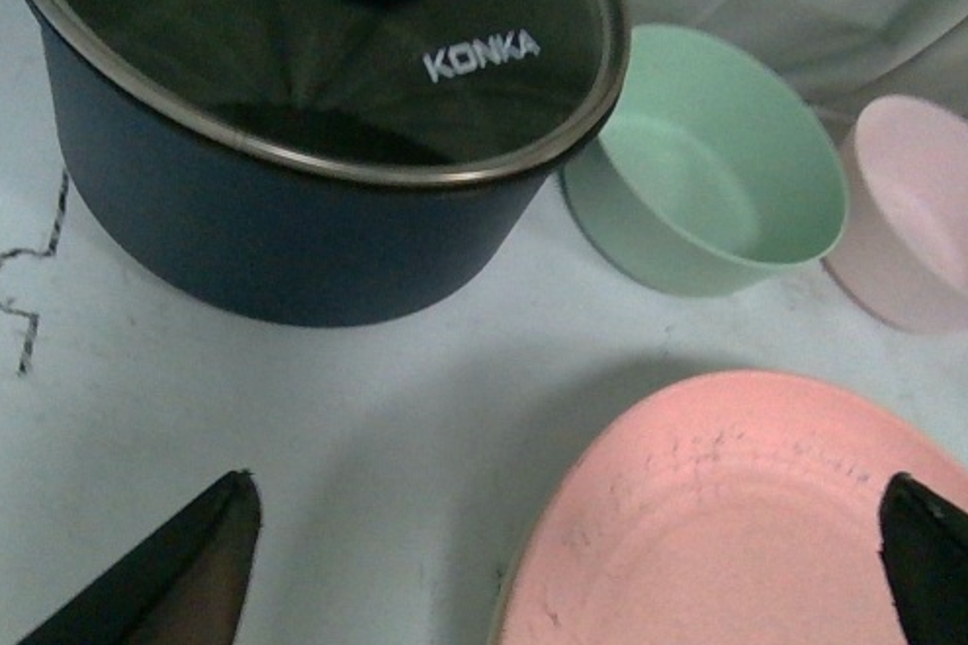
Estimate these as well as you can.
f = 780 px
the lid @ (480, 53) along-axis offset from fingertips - 129mm
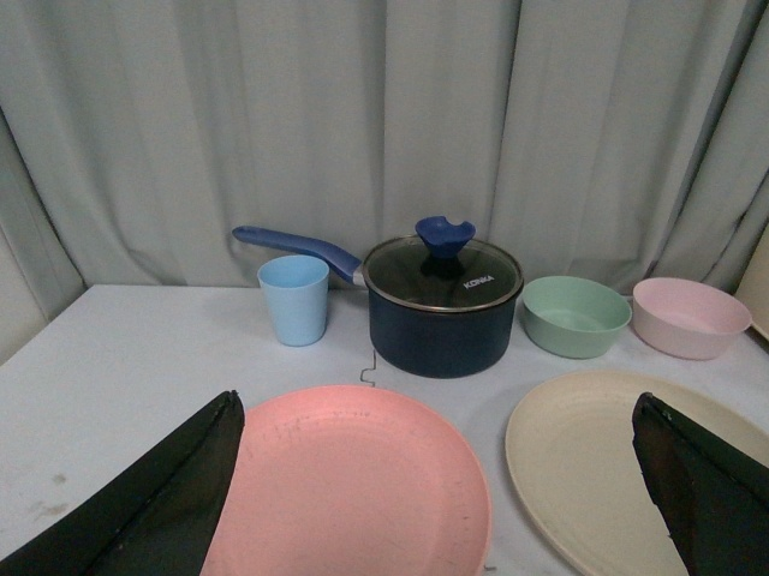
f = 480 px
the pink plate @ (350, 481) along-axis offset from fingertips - 179mm
